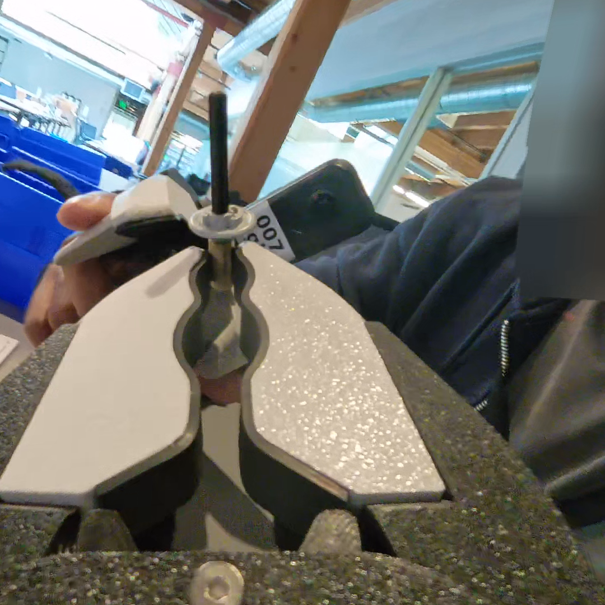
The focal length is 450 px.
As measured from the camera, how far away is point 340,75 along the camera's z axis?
4688mm

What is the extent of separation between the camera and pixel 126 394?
0.075 metres

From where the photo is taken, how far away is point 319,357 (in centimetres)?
8.9

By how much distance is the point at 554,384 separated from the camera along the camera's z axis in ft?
1.110

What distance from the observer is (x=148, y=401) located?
0.074 meters

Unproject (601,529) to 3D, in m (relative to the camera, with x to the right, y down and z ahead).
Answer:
(0.163, 0.127, 0.297)

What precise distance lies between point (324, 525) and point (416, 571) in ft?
0.038

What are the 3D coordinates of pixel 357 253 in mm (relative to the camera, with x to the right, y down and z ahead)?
(53, -53, 499)

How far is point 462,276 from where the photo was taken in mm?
418

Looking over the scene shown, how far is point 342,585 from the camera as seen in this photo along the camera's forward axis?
53 millimetres

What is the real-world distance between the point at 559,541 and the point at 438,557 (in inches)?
0.64

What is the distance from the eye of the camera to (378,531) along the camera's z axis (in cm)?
6.4

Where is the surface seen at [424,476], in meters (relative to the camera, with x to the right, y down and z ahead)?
(0.017, 0.025, 0.071)

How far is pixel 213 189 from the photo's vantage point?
116 millimetres
